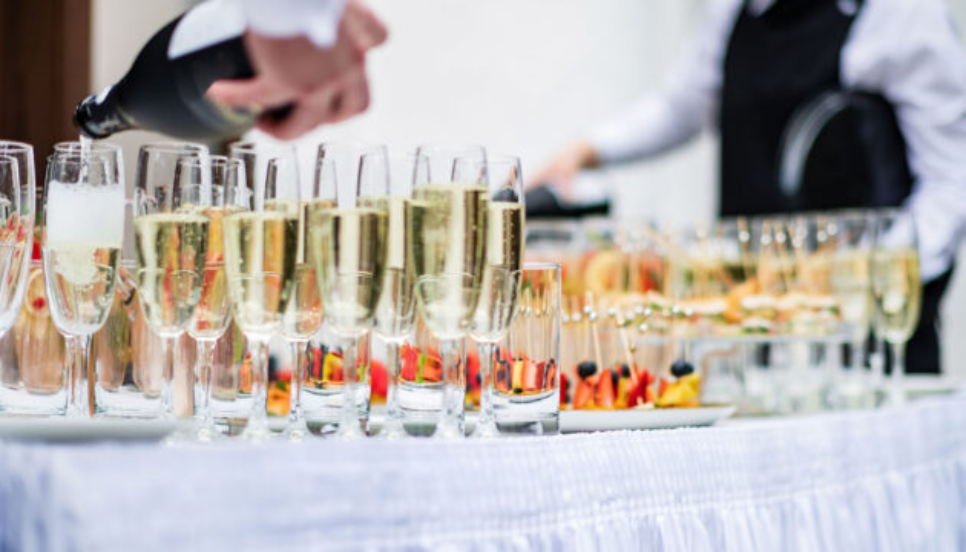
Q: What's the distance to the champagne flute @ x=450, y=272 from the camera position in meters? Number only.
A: 1.22
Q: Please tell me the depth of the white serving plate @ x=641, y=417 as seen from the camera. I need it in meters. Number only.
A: 1.40
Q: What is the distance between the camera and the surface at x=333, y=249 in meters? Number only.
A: 1.18
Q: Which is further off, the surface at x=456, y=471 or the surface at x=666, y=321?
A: surface at x=666, y=321
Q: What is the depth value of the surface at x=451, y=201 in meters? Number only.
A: 1.22
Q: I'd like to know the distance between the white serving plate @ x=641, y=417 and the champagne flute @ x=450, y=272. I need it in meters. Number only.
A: 0.27
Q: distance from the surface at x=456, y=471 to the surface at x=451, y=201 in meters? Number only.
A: 0.21
